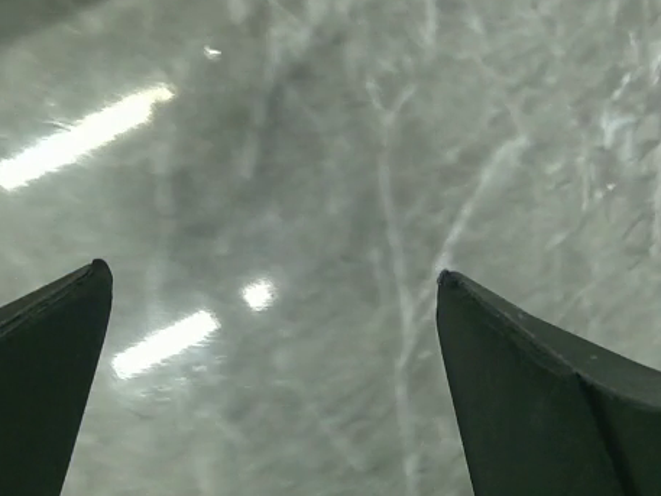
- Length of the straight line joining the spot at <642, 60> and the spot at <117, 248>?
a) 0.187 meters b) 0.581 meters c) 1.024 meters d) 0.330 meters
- d
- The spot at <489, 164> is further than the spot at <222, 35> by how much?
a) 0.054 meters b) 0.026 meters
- a
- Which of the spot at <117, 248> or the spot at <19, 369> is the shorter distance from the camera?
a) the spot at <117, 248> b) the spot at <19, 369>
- b
